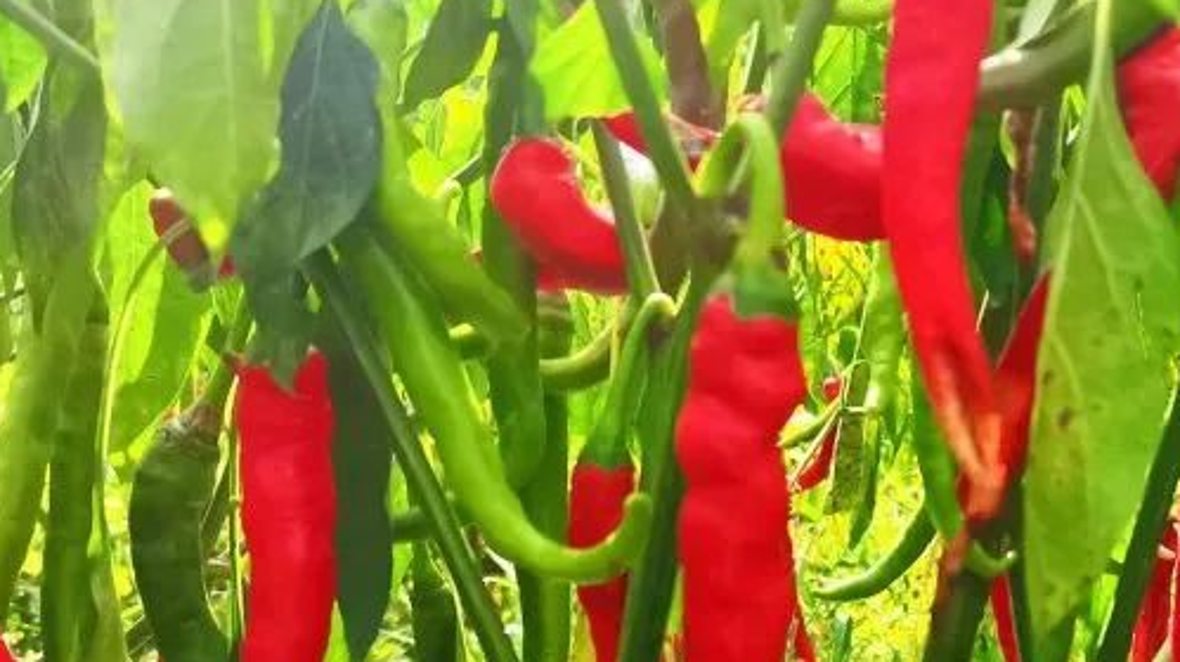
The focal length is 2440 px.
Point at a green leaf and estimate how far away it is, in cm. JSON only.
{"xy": [1098, 367], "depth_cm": 43.5}
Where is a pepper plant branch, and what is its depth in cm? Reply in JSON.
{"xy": [441, 528], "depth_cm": 54.3}
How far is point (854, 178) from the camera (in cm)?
50.7
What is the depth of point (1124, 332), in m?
0.435
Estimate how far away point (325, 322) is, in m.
0.549
